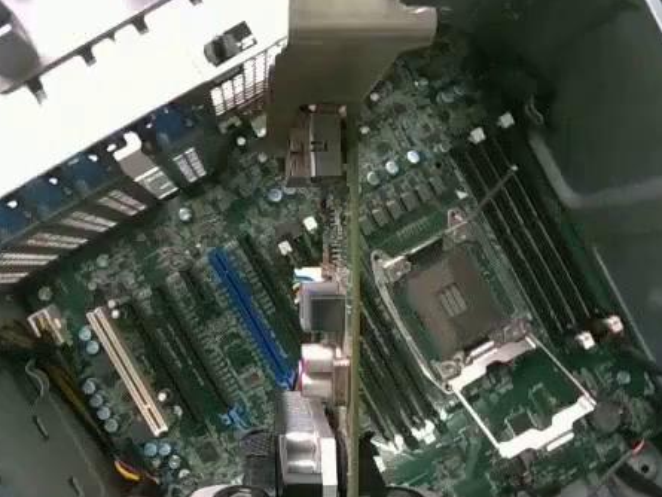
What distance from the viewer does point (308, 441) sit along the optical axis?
4.98 inches

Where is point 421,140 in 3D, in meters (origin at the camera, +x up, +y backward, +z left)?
(0.068, -0.382, -0.057)

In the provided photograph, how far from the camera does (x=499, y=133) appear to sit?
38.1 cm

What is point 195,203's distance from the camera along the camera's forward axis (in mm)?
363

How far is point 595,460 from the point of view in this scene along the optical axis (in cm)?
39.0

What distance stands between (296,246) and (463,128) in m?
0.13

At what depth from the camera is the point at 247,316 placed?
356mm

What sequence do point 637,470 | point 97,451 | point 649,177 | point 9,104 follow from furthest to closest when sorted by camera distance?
point 637,470 > point 9,104 > point 97,451 > point 649,177

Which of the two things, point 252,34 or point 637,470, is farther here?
point 637,470

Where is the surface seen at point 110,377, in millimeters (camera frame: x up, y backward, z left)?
(-80, -351, 138)

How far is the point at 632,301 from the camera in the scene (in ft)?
1.24

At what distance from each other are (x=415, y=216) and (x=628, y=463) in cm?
22.1

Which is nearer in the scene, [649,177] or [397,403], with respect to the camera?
[649,177]

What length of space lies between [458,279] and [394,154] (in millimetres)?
89

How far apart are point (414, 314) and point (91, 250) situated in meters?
0.21

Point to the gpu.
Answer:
(350, 362)

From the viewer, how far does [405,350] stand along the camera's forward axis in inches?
14.76

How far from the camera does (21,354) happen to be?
28.4 cm
